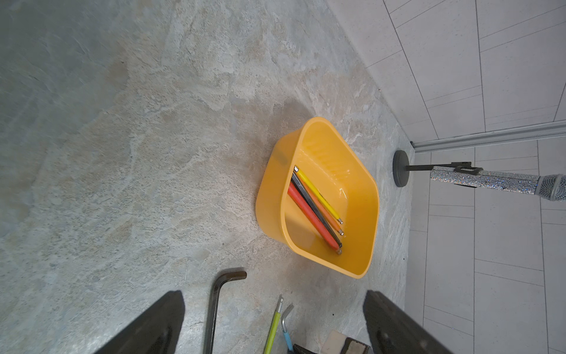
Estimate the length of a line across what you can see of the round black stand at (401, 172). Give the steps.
True size ≈ 10.8 cm
Edges: (401, 150), (401, 186)
Apparent size = 186 - 150 = 36 px
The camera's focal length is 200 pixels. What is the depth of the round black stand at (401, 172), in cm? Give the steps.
Distance from the camera = focal length × true size / apparent size = 200 × 10.8 / 36 = 60.0 cm
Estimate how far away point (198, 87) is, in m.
0.208
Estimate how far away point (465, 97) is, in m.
0.535
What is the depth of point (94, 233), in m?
0.152
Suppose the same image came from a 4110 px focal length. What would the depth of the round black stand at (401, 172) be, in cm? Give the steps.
Distance from the camera = focal length × true size / apparent size = 4110 × 10.8 / 36 = 1233.0 cm
